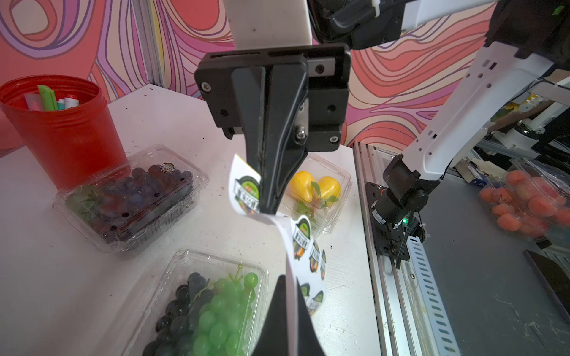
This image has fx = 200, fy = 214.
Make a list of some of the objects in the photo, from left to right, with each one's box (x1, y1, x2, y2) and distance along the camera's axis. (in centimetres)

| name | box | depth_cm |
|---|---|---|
| red plastic bucket | [0, 75, 126, 189] | 29.1 |
| clear plastic grape container | [53, 145, 209, 253] | 28.1 |
| clear plastic grape container | [122, 249, 267, 356] | 23.9 |
| yellow fruit | [318, 176, 341, 206] | 41.0 |
| orange fruit | [479, 187, 497, 203] | 59.9 |
| orange fruit | [491, 203, 515, 216] | 55.0 |
| orange fruit | [494, 187, 512, 203] | 55.8 |
| orange fruit | [497, 213, 522, 232] | 52.5 |
| orange fruit | [506, 170, 530, 186] | 54.0 |

